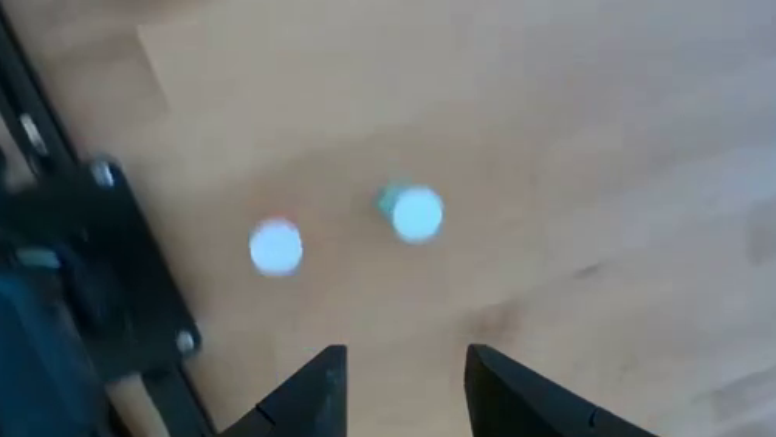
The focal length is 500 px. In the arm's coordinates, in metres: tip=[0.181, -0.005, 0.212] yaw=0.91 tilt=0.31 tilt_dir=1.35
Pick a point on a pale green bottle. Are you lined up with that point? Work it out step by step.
Pale green bottle: at (415, 213)
Spot straight below the gripper: (287, 257)
Gap right in the picture ~ 0.065 m
Gap up in the picture ~ 0.023 m
Picture right, in the arm's axes = (cos(yaw), sin(yaw)) = (cos(0.91), sin(0.91)) = (0.614, 0.790)
Picture up, in the arm's axes = (-sin(yaw), cos(yaw)) = (-0.790, 0.614)
Move = gap right * picture right + gap up * picture up = 0.065 * (0.614, 0.790) + 0.023 * (-0.790, 0.614) = (0.022, 0.065) m
Goal = tip + move = (0.181, -0.005) + (0.022, 0.065) = (0.203, 0.060) m
Distance to move = sqrt(0.022**2 + 0.065**2) = 0.069 m
Lined up (within 0.02 m)? 0.069 >= 0.02, so no
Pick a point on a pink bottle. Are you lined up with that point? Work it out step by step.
Pink bottle: at (276, 245)
Spot straight below the gripper: (287, 257)
Gap right in the picture ~ -0.006 m
Gap up in the picture ~ 0.006 m
Picture right, in the arm's axes = (cos(yaw), sin(yaw)) = (cos(0.91), sin(0.91)) = (0.614, 0.790)
Picture up, in the arm's axes = (-sin(yaw), cos(yaw)) = (-0.790, 0.614)
Move = gap right * picture right + gap up * picture up = -0.006 * (0.614, 0.790) + 0.006 * (-0.790, 0.614) = (-0.008, -0.001) m
Goal = tip + move = (0.181, -0.005) + (-0.008, -0.001) = (0.173, -0.006) m
Distance to move = sqrt((-0.008)**2 + (-0.001)**2) = 0.008 m
Lined up (within 0.02 m)? 0.008 < 0.02, so yes
